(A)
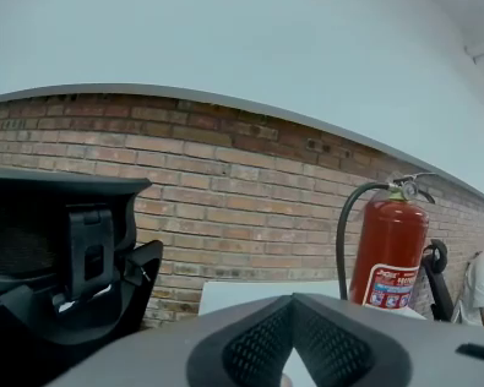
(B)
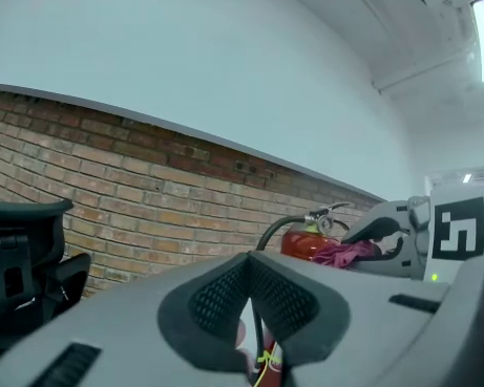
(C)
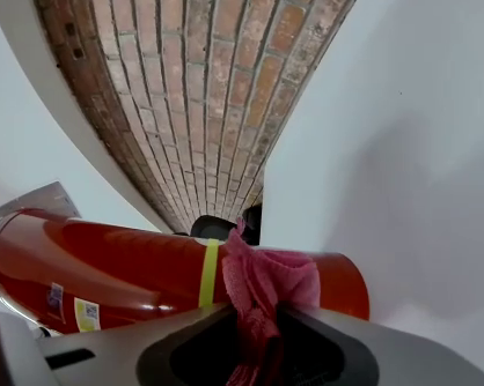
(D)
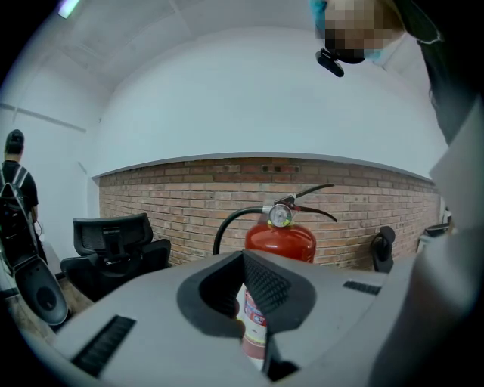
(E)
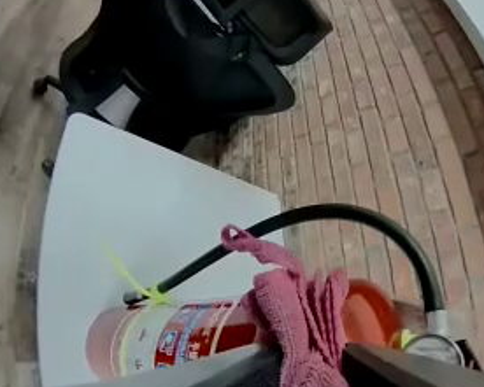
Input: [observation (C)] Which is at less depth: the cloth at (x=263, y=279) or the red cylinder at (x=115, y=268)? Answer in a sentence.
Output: Of the cloth at (x=263, y=279) and the red cylinder at (x=115, y=268), the one in front from the camera's view is the cloth.
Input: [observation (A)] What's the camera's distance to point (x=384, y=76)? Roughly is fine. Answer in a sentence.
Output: The estimated depth of point (x=384, y=76) from the camera is 61 cm.
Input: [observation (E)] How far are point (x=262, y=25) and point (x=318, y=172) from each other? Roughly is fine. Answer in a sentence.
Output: The actual distance between point (x=262, y=25) and point (x=318, y=172) is close to 46 cm.
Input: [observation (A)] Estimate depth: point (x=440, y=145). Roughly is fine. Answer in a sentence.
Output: The distance between the lens and point (x=440, y=145) is 66 cm.
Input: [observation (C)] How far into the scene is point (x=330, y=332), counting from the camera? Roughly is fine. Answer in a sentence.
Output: Point (x=330, y=332) lies at roughly 5 cm from the camera.
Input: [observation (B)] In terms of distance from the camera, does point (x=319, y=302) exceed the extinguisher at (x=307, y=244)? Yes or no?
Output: No
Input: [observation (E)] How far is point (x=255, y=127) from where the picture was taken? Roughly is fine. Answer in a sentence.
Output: The distance between the lens and point (x=255, y=127) is 105 cm.
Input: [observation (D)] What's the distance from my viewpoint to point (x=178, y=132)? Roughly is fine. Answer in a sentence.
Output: The distance between the lens and point (x=178, y=132) is 61 cm.
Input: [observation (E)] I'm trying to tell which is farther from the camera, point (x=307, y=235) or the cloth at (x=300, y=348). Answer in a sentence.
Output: Between point (x=307, y=235) and the cloth at (x=300, y=348), the more distant from the lens is point (x=307, y=235).
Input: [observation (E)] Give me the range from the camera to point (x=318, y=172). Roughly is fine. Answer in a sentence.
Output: The depth of point (x=318, y=172) is 78 cm.
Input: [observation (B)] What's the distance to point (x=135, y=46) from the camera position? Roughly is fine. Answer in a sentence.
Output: Point (x=135, y=46) has a depth from the camera of 40 cm.
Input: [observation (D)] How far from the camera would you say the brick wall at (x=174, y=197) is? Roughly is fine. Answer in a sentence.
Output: From where the picture was taken, the brick wall at (x=174, y=197) is about 78 cm away.
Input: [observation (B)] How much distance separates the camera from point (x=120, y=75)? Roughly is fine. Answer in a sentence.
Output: Judging by eye, point (x=120, y=75) is 40 cm from the camera.
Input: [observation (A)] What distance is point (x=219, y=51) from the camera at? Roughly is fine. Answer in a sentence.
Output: Point (x=219, y=51) appears at a camera distance of 57 cm.
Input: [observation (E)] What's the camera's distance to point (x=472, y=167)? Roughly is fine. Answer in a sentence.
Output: The depth of point (x=472, y=167) is 47 cm.
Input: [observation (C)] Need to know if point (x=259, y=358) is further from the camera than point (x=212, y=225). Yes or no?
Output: No
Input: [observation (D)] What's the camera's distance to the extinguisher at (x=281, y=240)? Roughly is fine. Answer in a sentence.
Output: The extinguisher at (x=281, y=240) lies at roughly 16 cm from the camera.
